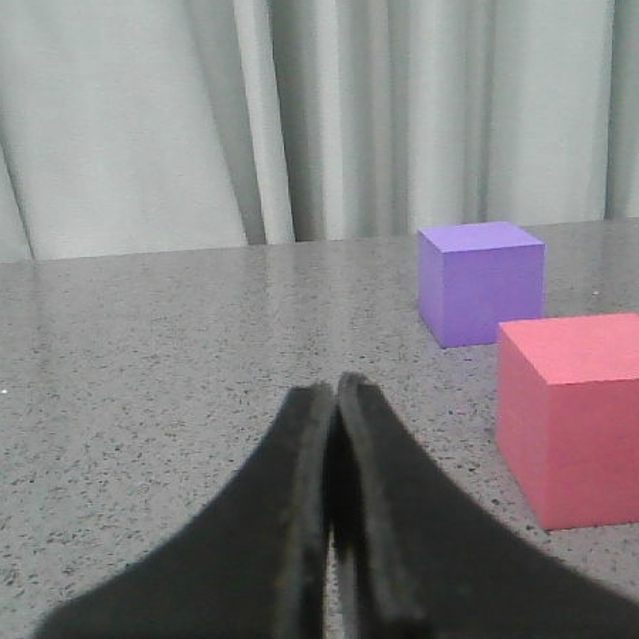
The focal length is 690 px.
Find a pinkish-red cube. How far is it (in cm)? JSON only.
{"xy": [604, 429], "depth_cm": 24.3}
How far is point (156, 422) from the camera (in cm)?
34.6
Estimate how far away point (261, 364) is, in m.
0.405
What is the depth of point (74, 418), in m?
0.355
